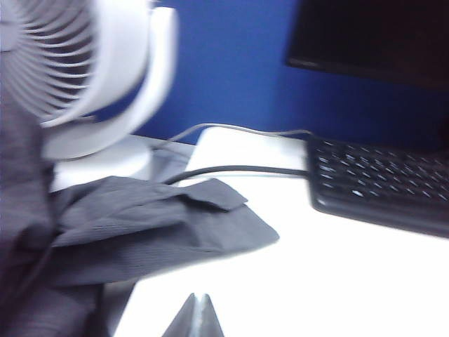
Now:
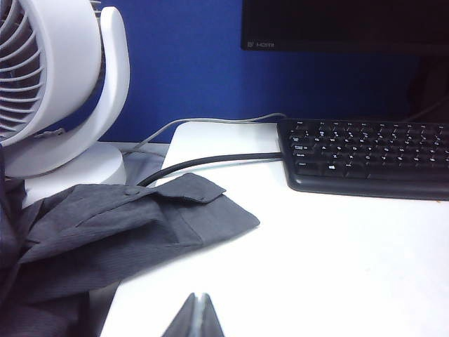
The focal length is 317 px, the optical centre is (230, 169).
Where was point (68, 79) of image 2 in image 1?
[114, 73]
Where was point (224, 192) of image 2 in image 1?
[246, 202]
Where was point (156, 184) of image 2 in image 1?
[180, 184]
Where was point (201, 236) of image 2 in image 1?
[222, 244]
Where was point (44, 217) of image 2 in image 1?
[76, 204]
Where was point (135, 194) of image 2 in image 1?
[166, 193]
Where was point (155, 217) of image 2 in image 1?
[183, 218]
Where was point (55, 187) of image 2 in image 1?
[84, 174]
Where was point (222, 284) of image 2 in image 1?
[238, 295]
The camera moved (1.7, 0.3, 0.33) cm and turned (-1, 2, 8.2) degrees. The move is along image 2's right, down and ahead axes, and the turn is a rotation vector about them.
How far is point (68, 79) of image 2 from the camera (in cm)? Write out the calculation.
In image 1: (114, 73)
Lens distortion: small
Without the rotation = (114, 73) rotated by (1, -2, -8.2) degrees = (87, 84)
Shift in x = 87 − 68 = 19 px
Pixels from centre = 87 − 230 = -143 px
Depth = (focal length × move right − pixels from centre × move ahead) ÷ shift = (317 × 1.7 − (-143) × 0.33) ÷ 19 = (538.9 − (-47.19)) ÷ 19 = 586.09 ÷ 19 = 30.8 cm
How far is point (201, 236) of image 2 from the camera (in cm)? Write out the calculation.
In image 1: (222, 244)
Lens distortion: small
Without the rotation = (222, 244) rotated by (1, -2, -8.2) degrees = (221, 239)
Shift in x = 221 − 201 = 20 px
Pixels from centre = 221 − 230 = -9 px
Depth = (focal length × move right − pixels from centre × move ahead) ÷ shift = (317 × 1.7 − (-9) × 0.33) ÷ 20 = (538.9 − (-2.97)) ÷ 20 = 541.87 ÷ 20 = 27.1 cm
